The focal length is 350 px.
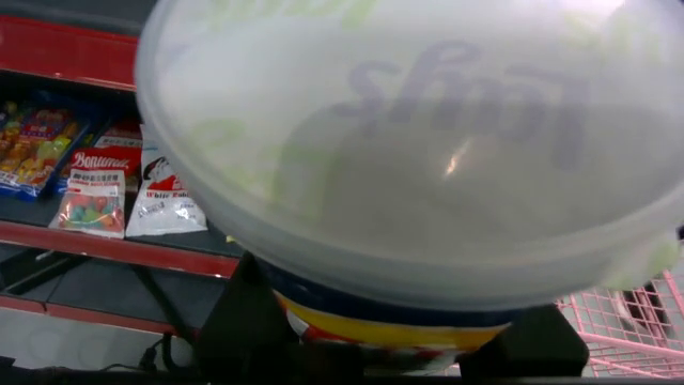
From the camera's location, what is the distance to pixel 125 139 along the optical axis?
704 millimetres

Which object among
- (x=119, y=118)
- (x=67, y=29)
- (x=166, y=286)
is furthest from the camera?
(x=166, y=286)

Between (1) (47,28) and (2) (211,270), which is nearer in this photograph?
(1) (47,28)

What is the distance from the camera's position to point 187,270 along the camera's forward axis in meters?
0.632

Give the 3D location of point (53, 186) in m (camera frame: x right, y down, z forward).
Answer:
(-0.525, -0.010, 0.644)

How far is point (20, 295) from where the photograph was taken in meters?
0.937

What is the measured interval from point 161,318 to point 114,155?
1.614 feet

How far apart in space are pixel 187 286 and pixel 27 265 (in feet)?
1.378

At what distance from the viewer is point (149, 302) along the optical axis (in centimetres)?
94.2

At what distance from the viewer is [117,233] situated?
2.002ft

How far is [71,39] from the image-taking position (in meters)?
0.257

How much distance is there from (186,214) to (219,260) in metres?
0.100

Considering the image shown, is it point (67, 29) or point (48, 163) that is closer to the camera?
point (67, 29)

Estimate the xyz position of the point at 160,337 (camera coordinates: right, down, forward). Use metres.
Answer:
(-0.484, 0.394, 0.949)

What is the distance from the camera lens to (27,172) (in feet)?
2.061

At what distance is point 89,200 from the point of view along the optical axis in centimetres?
61.6

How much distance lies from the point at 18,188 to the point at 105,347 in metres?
0.541

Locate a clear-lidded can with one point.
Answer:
(406,139)
